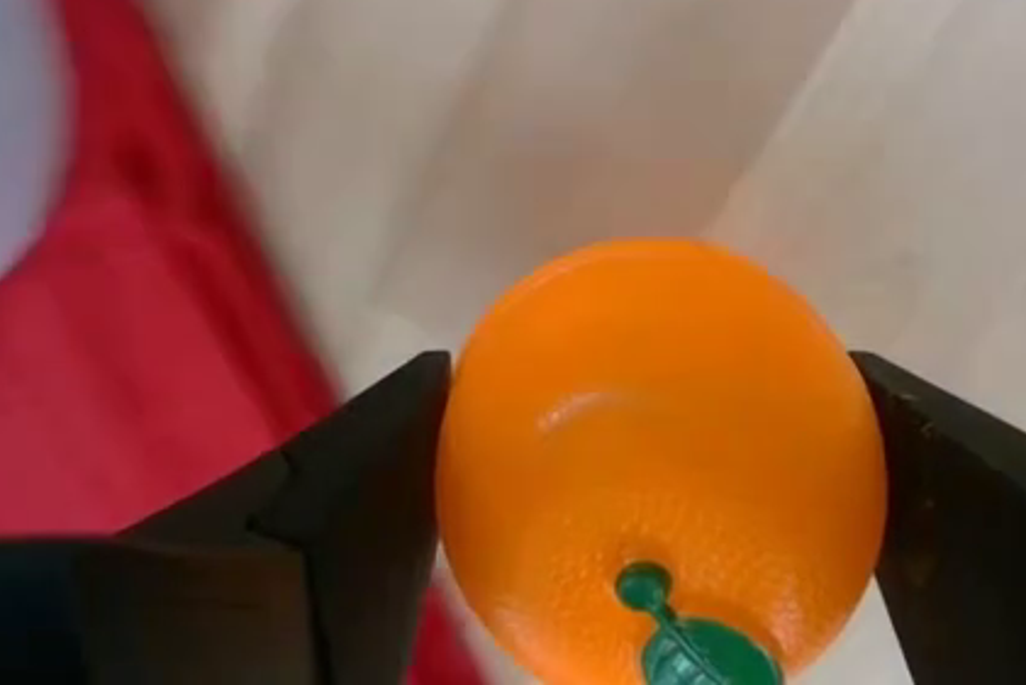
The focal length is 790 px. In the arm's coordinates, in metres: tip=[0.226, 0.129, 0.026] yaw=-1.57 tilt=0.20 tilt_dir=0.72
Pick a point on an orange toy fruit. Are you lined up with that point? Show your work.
Orange toy fruit: pixel (661, 454)
Spot straight below the gripper: (653, 392)
Gap right in the image ≈ 0.002 m
Gap up in the image ≈ 0.007 m, after correcting for the viewing angle (in raw pixels, the point is below the landing spot)
Image right, in the arm's axes = (cos(yaw), sin(yaw)) = (cos(-1.57), sin(-1.57)) = (0.001, -1.000)
Image up, in the arm's axes = (-sin(yaw), cos(yaw)) = (1.000, 0.001)
Move = gap right × image right + gap up × image up = 0.002 × (0.001, -1.000) + 0.007 × (1.000, 0.001) = (0.007, -0.002) m
Target = tip + move = (0.226, 0.129) + (0.007, -0.002) = (0.233, 0.127) m
Distance to move = √(0.007² + (-0.002)²) = 0.007 m
Lined up (within 0.02 m)? 0.007 < 0.02, so yes
